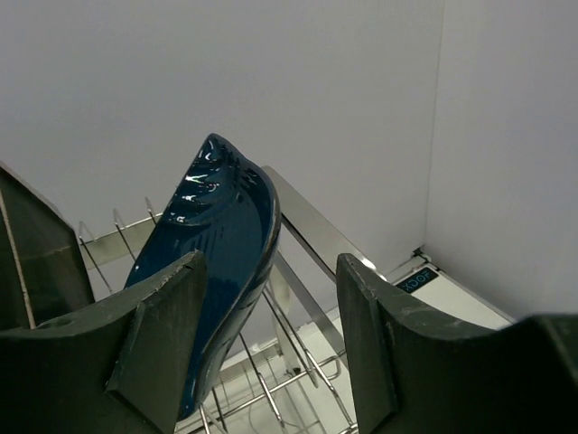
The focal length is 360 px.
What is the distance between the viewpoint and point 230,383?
52.9 centimetres

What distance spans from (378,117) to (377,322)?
518mm

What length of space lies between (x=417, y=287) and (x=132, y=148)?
55.1 centimetres

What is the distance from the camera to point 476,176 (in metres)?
0.576

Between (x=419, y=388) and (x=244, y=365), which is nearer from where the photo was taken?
(x=419, y=388)

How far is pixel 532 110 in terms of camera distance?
18.13 inches

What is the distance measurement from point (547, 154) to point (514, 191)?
3.00 inches

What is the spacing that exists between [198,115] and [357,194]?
29.9 centimetres

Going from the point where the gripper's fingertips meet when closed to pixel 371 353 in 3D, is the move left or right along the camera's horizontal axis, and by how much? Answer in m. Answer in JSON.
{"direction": "right", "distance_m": 0.027}

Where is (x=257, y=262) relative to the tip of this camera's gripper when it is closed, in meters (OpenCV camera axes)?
(-0.008, 0.006, 0.043)

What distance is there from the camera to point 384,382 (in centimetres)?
7.7

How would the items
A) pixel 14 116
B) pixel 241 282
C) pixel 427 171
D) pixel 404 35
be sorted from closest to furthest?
pixel 241 282 → pixel 14 116 → pixel 404 35 → pixel 427 171

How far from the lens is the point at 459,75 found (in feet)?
1.746

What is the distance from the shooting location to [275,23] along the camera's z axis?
1.383ft

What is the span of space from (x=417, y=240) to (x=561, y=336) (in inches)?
29.74

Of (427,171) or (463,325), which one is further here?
(427,171)

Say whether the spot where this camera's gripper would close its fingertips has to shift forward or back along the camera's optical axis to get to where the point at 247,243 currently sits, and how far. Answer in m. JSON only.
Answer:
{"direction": "forward", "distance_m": 0.062}

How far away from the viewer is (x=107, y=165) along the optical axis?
1.323ft

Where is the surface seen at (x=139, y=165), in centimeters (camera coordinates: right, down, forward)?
(-16.8, -6.5, 41.6)

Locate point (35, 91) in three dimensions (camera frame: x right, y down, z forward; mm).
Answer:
(-246, -128, 349)

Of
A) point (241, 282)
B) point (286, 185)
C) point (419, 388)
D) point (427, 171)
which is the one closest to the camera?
point (419, 388)

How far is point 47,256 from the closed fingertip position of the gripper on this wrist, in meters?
0.133

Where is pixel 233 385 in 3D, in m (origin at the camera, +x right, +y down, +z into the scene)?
(-0.072, 0.245, 0.525)

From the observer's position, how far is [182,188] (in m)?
0.296

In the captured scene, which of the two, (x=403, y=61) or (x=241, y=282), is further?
(x=403, y=61)

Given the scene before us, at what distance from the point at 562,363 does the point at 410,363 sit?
0.101ft

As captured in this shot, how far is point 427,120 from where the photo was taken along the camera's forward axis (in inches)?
23.77
